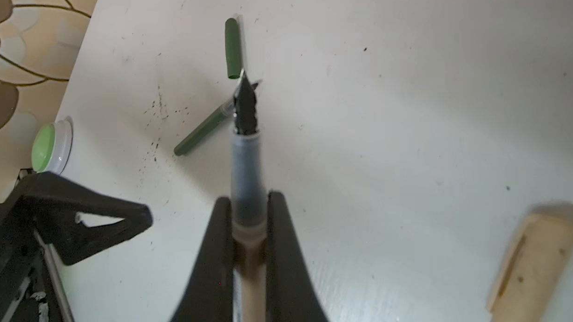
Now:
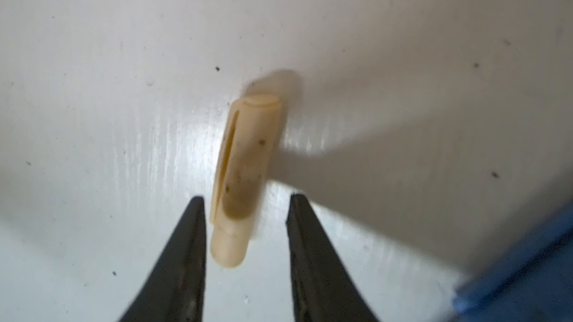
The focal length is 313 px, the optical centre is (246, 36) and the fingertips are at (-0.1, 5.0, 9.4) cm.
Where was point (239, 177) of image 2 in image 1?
[536, 272]
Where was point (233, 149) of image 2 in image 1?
[526, 250]
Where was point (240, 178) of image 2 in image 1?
[538, 273]
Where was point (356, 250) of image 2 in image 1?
out of view
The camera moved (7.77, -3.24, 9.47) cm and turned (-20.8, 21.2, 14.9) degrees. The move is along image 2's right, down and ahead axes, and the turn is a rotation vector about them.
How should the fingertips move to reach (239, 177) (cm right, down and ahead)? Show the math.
In image 1: (536, 272)
Lens distortion: small
Without the rotation = (536, 272) rotated by (20.8, -21.2, -14.9) degrees = (371, 57)
Disparity in x = 371 - 239 = 132 px
Pixels from centre = 371 - 246 = 125 px
Depth = (focal length * move right - pixels from centre * move ahead) / disparity = (313 * 7.77 - 125 * 9.47) / 132 = (2432.01 - 1183.75) / 132 = 1248.26 / 132 = 9.5 cm
Right of the camera: about -0.2 cm
Down from the camera: about 4.0 cm
From the fingertips = (right, down, depth) - fingertips = (-0.2, 4.0, 9.5) - (-0.1, 5.0, 9.4) = (-0.1, -1.0, 0.1) cm
Between the fingers? yes
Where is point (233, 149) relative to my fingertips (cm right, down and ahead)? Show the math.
In image 1: (526, 250)
Lens distortion: small
Without the rotation = (526, 250) rotated by (20.8, -21.2, -14.9) degrees = (365, 46)
Disparity in x = 365 - 233 = 132 px
Pixels from centre = 365 - 246 = 119 px
Depth = (focal length * move right - pixels from centre * move ahead) / disparity = (313 * 7.77 - 119 * 9.47) / 132 = (2432.01 - 1126.93) / 132 = 1305.08 / 132 = 9.9 cm
Right of the camera: about -0.4 cm
Down from the camera: about 3.4 cm
From the fingertips = (right, down, depth) - fingertips = (-0.4, 3.4, 9.9) - (-0.1, 5.0, 9.4) = (-0.3, -1.6, 0.5) cm
Between the fingers? maybe
